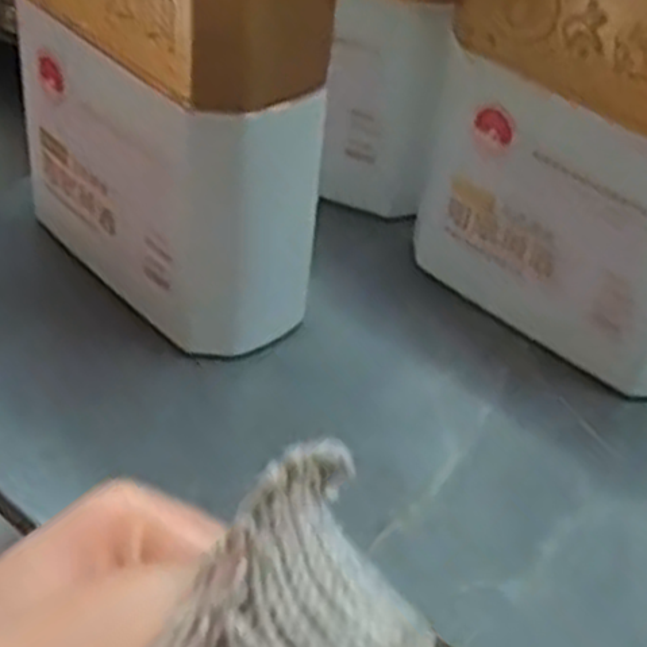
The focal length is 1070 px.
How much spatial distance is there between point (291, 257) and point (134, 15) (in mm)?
94

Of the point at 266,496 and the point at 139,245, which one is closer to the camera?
the point at 266,496

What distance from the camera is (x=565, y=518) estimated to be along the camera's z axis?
311mm

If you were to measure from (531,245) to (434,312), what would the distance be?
0.048 metres

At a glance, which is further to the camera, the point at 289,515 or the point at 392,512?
the point at 392,512

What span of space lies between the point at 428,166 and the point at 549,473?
114 mm

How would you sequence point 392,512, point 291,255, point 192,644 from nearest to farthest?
1. point 192,644
2. point 392,512
3. point 291,255

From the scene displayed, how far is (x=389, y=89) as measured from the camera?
0.371 meters

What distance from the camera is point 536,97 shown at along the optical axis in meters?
0.320

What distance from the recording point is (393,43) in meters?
0.363

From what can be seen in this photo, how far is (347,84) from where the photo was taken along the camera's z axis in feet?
1.246

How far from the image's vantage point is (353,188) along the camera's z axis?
0.408m

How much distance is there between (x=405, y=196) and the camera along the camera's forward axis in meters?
0.395

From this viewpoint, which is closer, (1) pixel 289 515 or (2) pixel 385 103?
(1) pixel 289 515

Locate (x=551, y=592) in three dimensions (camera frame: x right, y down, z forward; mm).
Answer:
(62, 72, 291)

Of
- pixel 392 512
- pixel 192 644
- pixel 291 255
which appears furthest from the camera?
pixel 291 255

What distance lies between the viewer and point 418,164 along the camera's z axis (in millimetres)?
377

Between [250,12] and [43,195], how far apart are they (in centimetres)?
13.8

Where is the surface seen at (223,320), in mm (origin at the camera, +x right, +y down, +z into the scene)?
(-31, -1, 339)

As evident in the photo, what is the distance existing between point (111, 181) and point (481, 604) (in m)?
0.166

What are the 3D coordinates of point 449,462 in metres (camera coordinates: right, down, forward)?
(0.038, 0.042, 0.325)

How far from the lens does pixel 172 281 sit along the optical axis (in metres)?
0.332

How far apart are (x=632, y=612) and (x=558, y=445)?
61mm
